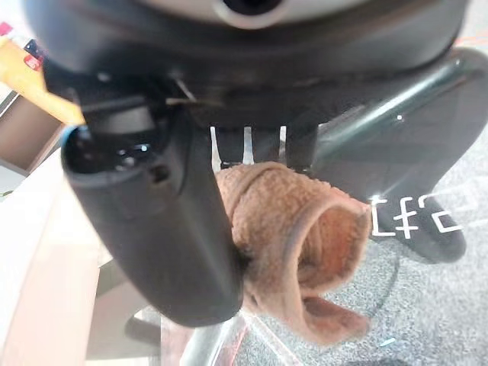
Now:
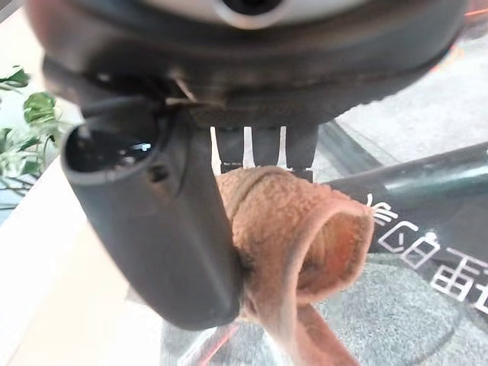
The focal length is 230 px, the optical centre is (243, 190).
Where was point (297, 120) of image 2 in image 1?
on the gripper
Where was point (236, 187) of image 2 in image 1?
moved
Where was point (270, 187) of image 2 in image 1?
moved
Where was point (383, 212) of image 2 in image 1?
hidden
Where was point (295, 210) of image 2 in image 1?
moved
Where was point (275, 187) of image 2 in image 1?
moved
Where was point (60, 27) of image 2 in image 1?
on the gripper
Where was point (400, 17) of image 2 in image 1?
on the gripper
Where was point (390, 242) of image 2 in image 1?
hidden
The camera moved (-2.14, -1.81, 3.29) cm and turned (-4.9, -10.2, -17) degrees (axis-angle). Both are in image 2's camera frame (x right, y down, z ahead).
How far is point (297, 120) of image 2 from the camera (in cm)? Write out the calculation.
Same point in image 1: it moves with the camera, so can't triangulate
Depth by eye ≈ 6.8 cm
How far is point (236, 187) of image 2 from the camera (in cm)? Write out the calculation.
Same point in image 1: it moved, so can't triangulate
Depth by eye ≈ 9.4 cm
